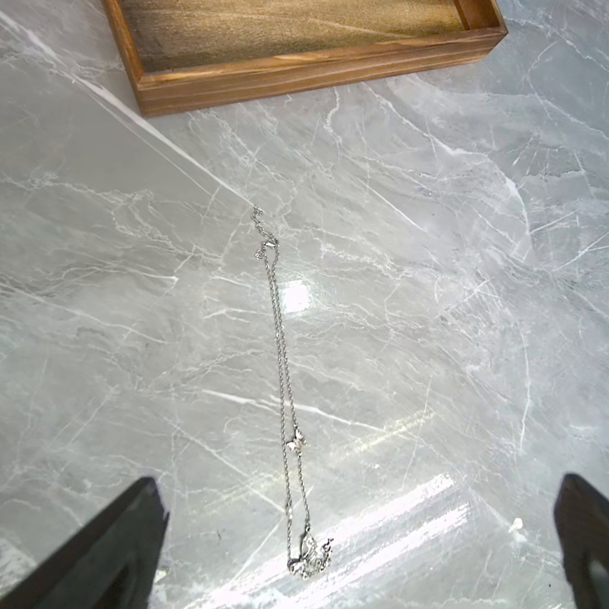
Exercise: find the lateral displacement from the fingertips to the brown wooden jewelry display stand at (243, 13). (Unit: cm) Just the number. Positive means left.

8.7

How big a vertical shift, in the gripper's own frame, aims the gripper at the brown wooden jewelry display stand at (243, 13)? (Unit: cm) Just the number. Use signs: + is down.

-10.9

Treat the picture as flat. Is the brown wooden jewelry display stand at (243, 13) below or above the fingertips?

above

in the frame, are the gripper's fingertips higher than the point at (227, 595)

yes

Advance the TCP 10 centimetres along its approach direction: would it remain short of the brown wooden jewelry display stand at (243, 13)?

yes

